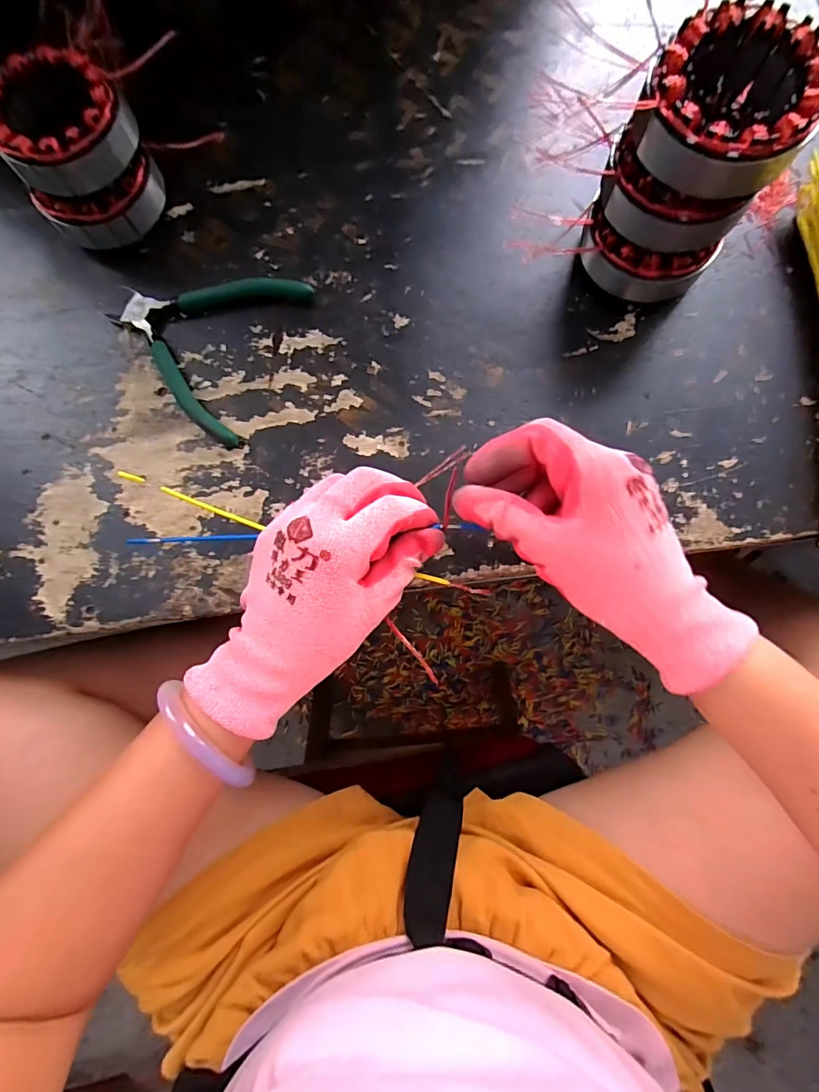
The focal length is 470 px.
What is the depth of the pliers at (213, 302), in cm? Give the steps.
Opposite edges: (304, 282), (224, 447)
Physical size across the line of sight ≈ 13.5 cm
Size in the image = √((304 − 224)² + (447 − 282)²) = 183 px
Distance from the camera = focal length × physical size / size in the image = 470 × 13.5 / 183 = 34.7 cm
